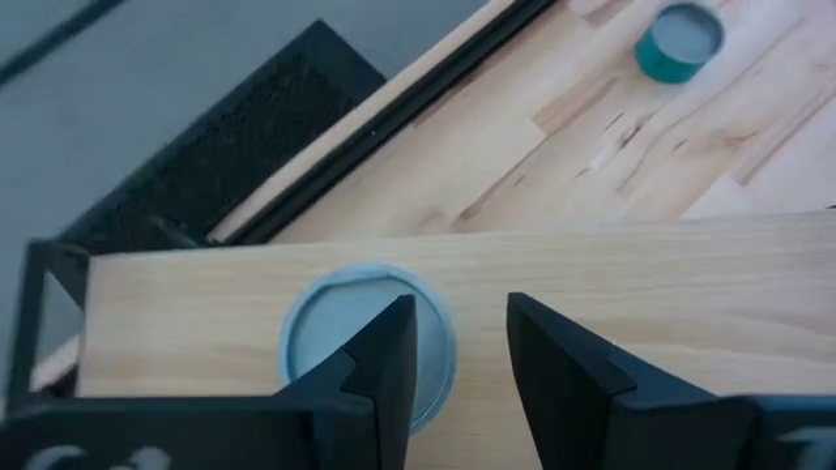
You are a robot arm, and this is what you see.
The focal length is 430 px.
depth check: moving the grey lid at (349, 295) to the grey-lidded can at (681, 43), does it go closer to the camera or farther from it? Farther.
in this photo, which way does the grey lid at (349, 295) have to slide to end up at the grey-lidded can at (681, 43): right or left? Right.
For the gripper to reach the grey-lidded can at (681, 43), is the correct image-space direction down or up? Up.
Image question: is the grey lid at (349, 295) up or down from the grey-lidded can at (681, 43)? Down.
